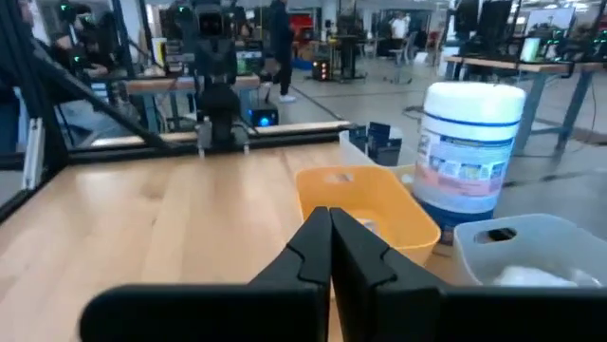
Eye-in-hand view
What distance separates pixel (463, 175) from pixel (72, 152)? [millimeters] About 795 millimeters
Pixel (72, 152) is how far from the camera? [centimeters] About 70.2 centimeters
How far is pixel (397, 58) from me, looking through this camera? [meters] About 5.480 meters
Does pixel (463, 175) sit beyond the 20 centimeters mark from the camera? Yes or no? Yes
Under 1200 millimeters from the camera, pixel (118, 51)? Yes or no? No
